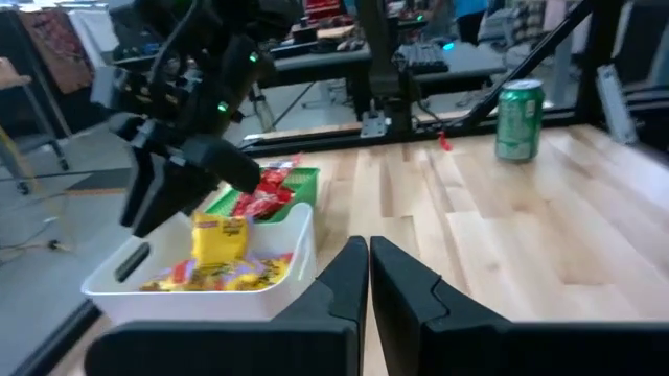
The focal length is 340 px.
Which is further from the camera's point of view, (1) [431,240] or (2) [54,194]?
(2) [54,194]

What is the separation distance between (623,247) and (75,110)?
5954 millimetres

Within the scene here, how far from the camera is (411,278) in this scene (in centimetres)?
7.5

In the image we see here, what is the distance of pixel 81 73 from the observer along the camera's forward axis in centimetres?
464.3

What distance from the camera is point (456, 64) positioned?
3.495 feet

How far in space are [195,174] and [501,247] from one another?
1.092 feet

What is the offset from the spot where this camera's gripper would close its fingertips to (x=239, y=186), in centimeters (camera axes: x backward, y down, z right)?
(-16.5, -2.3, -8.9)

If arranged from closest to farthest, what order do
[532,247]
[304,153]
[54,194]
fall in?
[532,247] → [304,153] → [54,194]

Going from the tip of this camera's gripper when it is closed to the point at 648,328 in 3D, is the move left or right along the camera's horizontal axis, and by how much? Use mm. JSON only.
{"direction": "right", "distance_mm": 22}

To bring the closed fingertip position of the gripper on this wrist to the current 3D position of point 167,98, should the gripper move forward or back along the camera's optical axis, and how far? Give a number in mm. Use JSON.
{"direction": "forward", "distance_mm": 170}

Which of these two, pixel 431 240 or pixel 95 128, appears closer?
pixel 431 240

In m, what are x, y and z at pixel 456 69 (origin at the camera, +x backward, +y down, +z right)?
(-0.993, -0.360, 0.350)

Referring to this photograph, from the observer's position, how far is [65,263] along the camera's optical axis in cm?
216.8

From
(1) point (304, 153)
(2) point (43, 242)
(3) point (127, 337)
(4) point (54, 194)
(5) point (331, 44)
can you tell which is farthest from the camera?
(4) point (54, 194)

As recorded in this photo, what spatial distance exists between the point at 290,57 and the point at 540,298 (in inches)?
47.29

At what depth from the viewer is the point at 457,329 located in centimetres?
4.7

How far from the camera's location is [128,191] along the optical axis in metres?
0.313

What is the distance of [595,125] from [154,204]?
0.757 m

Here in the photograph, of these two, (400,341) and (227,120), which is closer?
(400,341)

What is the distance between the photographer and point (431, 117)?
2.513 feet

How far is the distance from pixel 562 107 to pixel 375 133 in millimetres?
396

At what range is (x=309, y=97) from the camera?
15.047 feet

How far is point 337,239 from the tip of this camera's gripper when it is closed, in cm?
33.9

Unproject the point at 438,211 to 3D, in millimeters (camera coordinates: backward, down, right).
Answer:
(-467, 28, 139)

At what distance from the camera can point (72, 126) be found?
4.600 metres

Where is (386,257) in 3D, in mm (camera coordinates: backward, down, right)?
(-88, 17, 13)

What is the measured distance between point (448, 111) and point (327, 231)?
0.674m
